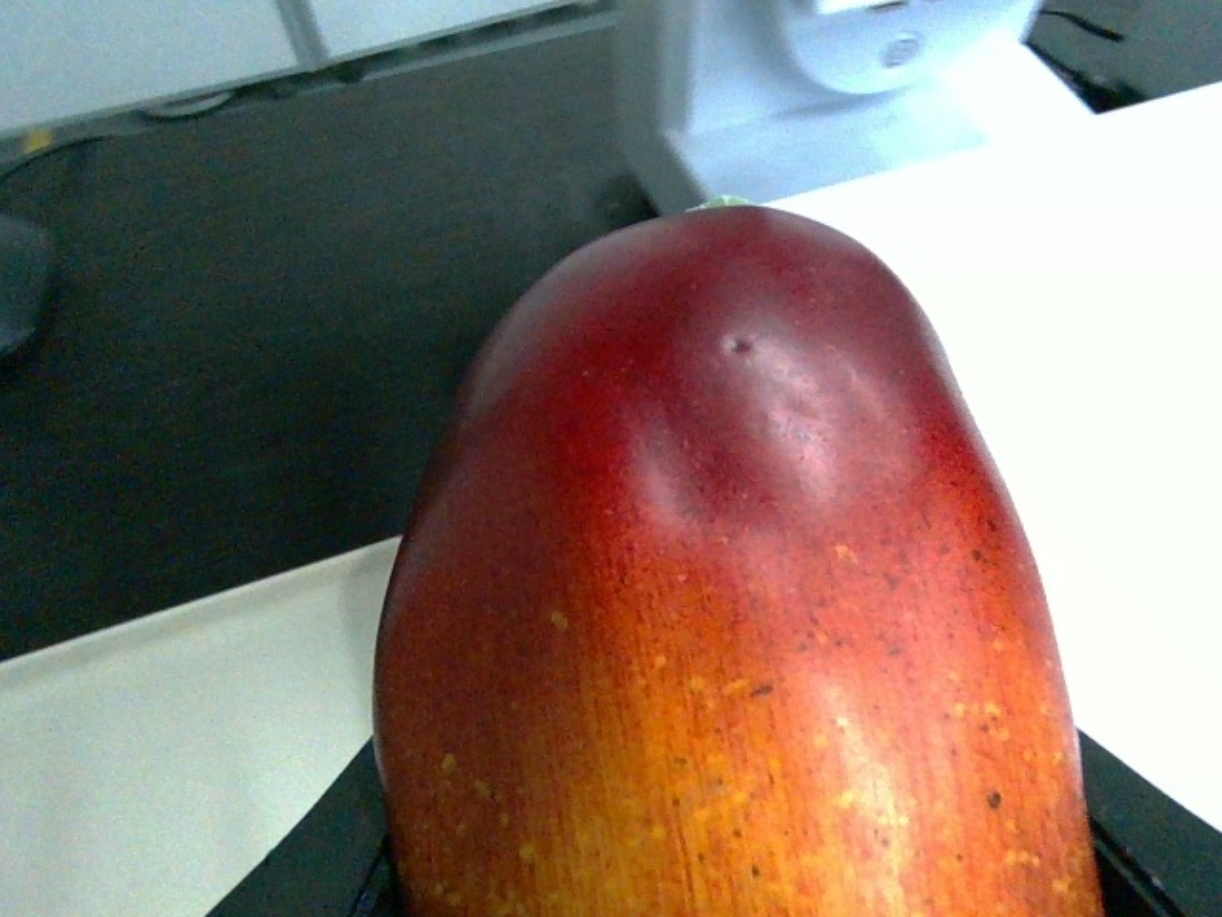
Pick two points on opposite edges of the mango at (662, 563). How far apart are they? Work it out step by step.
Actual span ≈ 6.1 cm
Edge pixels: (396, 563), (1033, 563)
Span in pixels = 1033 − 396 = 637 px
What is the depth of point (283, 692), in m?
0.263
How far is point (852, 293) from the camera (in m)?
0.077
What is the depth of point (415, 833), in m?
0.065
